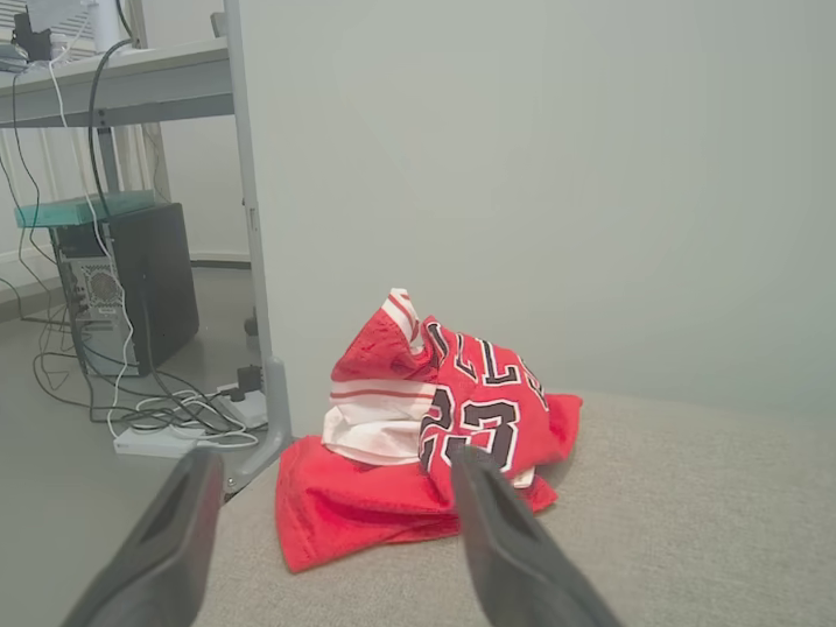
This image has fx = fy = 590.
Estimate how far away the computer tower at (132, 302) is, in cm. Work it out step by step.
Real size ≈ 45.2 cm
Edges: (116, 216), (147, 374)
Apparent size = √((147 - 116)² + (374 - 216)²) = 161 px
Distance from the camera = focal length × real size / apparent size = 590 × 45.2 / 161 = 165.6 cm
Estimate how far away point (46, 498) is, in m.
1.160
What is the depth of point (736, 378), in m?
0.768
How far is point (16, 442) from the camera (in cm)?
140.0
